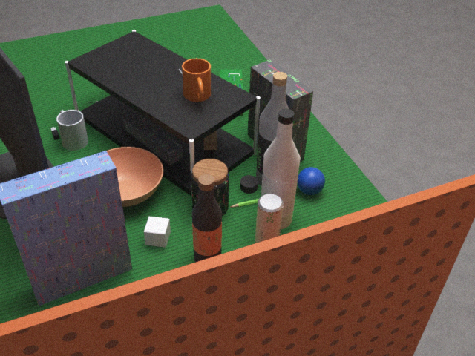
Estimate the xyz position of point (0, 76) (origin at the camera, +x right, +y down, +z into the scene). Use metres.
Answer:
(-0.433, -0.185, 1.059)

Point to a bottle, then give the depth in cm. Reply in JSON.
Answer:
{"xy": [206, 221], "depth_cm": 113.5}

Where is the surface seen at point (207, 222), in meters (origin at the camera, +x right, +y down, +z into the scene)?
(-0.059, 0.087, 1.136)

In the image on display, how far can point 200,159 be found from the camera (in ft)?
4.789

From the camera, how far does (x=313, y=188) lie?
53.49 inches

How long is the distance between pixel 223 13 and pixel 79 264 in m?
1.218

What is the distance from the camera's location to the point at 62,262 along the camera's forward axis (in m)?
1.108

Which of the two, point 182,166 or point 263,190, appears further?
point 182,166

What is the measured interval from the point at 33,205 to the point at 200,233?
0.331 metres

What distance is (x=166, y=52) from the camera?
1524 mm

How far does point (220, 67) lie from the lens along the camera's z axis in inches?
70.85

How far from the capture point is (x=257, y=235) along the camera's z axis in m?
1.247

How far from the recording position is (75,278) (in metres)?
1.154

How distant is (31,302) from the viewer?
1159 mm

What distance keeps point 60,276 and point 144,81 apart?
1.751 ft

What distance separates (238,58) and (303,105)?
0.550 m

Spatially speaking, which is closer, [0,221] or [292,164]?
[292,164]

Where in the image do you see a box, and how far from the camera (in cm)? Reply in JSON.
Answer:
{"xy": [68, 225], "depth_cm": 105.6}

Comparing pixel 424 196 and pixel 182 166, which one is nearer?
pixel 424 196
